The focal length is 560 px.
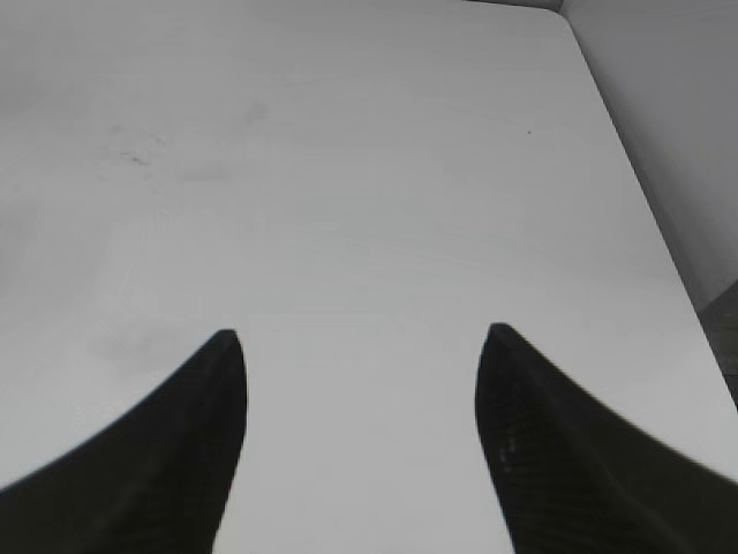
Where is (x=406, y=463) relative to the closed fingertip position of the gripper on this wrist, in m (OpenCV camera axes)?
(0.021, 0.090, 0.195)

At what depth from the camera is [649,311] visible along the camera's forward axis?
0.399 meters

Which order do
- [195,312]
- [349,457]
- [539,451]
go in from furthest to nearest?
[195,312] → [349,457] → [539,451]

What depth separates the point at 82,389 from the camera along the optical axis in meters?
0.320

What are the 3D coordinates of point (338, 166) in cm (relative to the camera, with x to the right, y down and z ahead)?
(-2.6, -7.1, 45.0)

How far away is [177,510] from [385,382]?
0.885 ft

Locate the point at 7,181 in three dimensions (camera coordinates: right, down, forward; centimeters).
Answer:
(-25.7, -5.2, 40.3)

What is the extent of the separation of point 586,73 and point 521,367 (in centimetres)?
54.4

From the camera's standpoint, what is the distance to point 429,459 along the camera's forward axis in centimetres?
31.8

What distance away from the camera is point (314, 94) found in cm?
50.2

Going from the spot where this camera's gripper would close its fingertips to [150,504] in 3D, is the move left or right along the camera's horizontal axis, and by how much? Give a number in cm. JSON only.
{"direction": "left", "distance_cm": 2.5}

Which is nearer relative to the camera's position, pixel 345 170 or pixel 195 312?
pixel 195 312

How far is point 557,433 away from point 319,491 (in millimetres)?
248

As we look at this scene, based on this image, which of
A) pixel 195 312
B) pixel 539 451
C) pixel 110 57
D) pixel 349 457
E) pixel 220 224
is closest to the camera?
pixel 539 451

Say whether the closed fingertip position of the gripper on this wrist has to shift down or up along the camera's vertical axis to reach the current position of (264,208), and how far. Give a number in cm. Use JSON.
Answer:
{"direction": "up", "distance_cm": 6.0}

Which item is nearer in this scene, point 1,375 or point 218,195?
point 1,375

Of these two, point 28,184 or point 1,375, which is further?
point 28,184

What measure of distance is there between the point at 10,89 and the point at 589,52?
1.821 ft

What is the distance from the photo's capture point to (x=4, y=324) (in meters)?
0.338

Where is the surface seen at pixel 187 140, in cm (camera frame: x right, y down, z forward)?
(-14.5, -9.1, 44.9)

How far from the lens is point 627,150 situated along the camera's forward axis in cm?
55.8

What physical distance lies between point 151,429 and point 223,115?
0.425 m

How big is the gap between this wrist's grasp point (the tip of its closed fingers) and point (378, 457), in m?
0.213

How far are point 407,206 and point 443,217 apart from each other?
0.094 ft

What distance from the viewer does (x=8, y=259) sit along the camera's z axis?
365mm

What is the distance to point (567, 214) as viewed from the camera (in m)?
0.447

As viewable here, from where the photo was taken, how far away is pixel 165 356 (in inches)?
13.30
